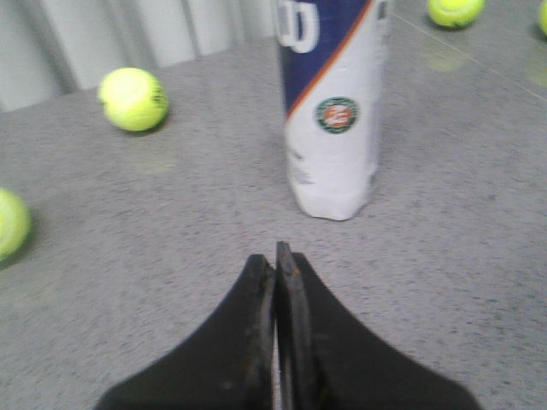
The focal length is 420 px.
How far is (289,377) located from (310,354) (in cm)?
2.3

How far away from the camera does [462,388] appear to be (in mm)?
60

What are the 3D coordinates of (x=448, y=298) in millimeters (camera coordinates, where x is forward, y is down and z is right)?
(299, 80, 123)

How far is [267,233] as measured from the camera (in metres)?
0.361

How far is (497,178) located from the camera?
373mm

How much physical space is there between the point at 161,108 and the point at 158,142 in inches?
1.47

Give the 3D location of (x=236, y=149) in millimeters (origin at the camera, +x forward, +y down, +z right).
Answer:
(447, -39, -41)

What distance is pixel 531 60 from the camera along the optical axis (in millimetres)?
493

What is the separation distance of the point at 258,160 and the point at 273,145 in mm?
26

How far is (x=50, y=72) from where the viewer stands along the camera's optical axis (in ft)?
1.757

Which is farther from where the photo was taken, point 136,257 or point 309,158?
point 136,257

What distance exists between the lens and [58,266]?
0.364m

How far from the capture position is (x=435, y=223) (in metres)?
0.347

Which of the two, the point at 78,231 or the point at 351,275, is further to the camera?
the point at 78,231

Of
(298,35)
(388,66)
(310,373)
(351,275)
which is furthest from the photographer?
(388,66)

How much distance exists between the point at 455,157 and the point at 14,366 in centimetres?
40.2

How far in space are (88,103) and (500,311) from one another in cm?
51.1

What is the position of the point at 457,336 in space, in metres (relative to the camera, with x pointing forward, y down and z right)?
(0.280, 0.100, 0.121)

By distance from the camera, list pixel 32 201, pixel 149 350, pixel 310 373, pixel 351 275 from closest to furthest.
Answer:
1. pixel 310 373
2. pixel 149 350
3. pixel 351 275
4. pixel 32 201

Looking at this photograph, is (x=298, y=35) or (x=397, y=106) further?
(x=397, y=106)

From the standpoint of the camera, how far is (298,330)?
0.271 feet

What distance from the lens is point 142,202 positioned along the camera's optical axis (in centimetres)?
40.7

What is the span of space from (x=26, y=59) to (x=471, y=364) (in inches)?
21.91
